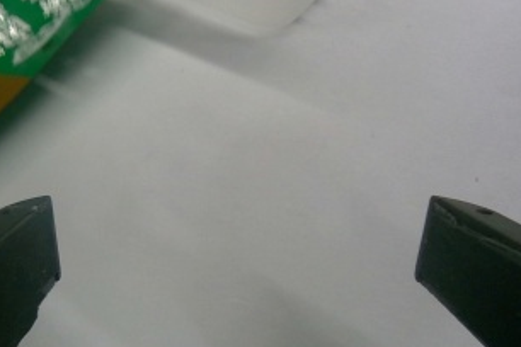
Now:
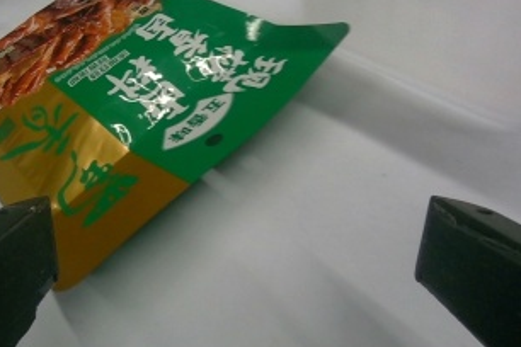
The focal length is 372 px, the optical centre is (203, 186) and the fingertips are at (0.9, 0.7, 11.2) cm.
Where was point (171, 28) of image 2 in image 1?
out of view
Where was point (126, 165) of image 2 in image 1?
out of view
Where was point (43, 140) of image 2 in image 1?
out of view
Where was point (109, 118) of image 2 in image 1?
out of view
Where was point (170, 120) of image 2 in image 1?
[19, 44]
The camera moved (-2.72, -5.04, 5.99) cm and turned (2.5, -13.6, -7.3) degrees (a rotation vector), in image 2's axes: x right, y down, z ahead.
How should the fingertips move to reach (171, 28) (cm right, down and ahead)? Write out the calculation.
In image 1: out of view, so can't triangulate
Depth by eye ~ 21.4 cm
Right of the camera = (x - centre x) * depth / focal length = (171 - 203) * 21.4 / 372 = -1.8 cm
Down from the camera = (y - centre y) * depth / focal length = (28 - 186) * 21.4 / 372 = -9.1 cm
From the fingertips = (right, down, depth) - fingertips = (-1.8, -9.1, 21.4) - (0.9, 0.7, 11.2) = (-2.7, -9.8, 10.2) cm
Would the fingertips close on that exact spot? no
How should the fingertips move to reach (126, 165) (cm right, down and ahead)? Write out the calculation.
In image 1: out of view, so can't triangulate
Depth by eye ~ 16.4 cm
Right of the camera = (x - centre x) * depth / focal length = (126 - 203) * 16.4 / 372 = -3.4 cm
Down from the camera = (y - centre y) * depth / focal length = (165 - 186) * 16.4 / 372 = -0.9 cm
From the fingertips = (right, down, depth) - fingertips = (-3.4, -0.9, 16.4) - (0.9, 0.7, 11.2) = (-4.3, -1.6, 5.2) cm
Would the fingertips close on that exact spot? no
